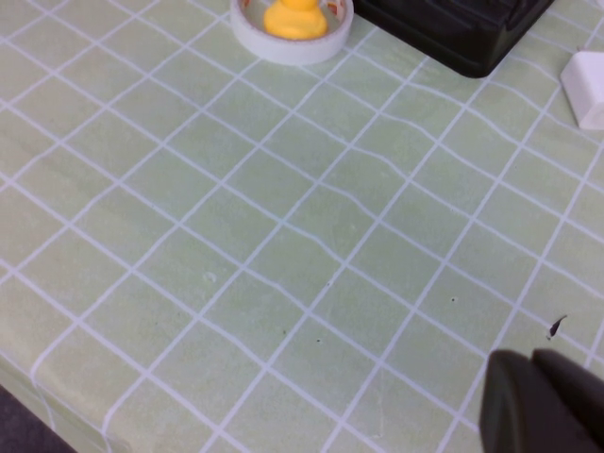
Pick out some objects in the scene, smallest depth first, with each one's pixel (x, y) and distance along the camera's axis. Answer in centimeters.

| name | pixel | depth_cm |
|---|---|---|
| white tape roll | [262, 44] | 41.3 |
| white plastic box | [582, 78] | 41.4 |
| black plastic tray | [471, 38] | 41.6 |
| yellow rubber duck | [285, 19] | 41.8 |

